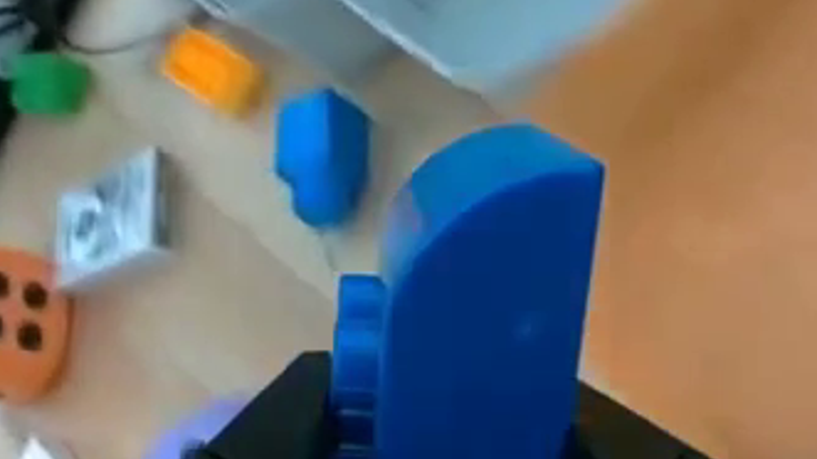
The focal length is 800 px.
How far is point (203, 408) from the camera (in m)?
0.40
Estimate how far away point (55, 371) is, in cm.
48.0
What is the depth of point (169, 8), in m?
0.53
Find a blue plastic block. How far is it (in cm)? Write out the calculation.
Position in the image: (477, 354)
Edges: (333, 349), (576, 380)
Size in the image = sqrt((576 - 333)^2 + (380 - 349)^2) = 245 px
True size ≈ 2.6 cm
Depth = focal length * true size / size in the image = 800 * 2.6 / 245 = 8.5 cm
